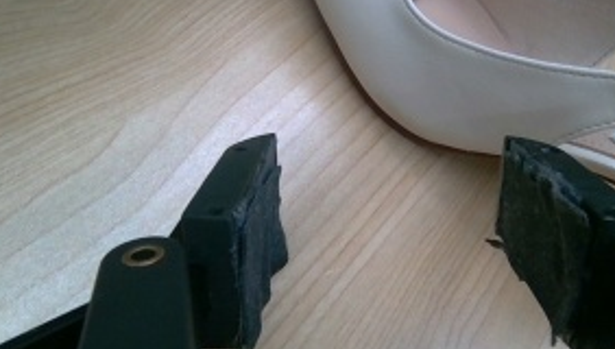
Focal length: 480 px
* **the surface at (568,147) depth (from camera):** 5.1 in
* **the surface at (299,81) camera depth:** 6.5 in
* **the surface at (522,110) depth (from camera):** 5.1 in
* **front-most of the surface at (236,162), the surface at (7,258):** the surface at (236,162)
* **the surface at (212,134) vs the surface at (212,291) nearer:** the surface at (212,291)
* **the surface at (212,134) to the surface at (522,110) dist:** 3.6 in
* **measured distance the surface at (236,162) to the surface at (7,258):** 2.7 in
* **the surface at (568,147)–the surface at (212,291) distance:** 4.2 in
